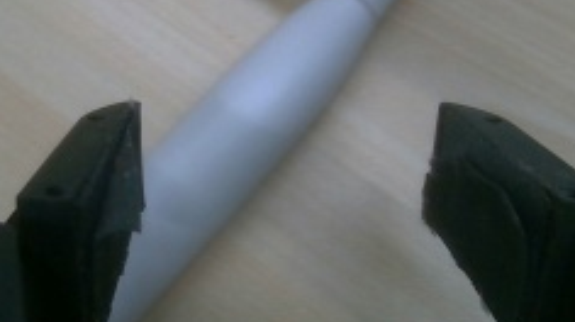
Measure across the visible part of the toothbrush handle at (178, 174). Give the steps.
Real size ≈ 2.7 cm
Edges: (151, 150), (228, 218)
Size in the image = √((228 - 151)² + (218 - 150)²) = 103 px
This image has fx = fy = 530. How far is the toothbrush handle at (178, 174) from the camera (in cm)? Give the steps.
Depth = focal length · real size / size in the image = 530 · 2.7 / 103 = 13.9 cm
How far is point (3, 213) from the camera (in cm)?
14.5
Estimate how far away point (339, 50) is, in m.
0.146
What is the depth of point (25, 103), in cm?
15.4
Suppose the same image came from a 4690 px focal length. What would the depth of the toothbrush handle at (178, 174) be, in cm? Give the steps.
Depth = focal length · real size / size in the image = 4690 · 2.7 / 103 = 122.9 cm
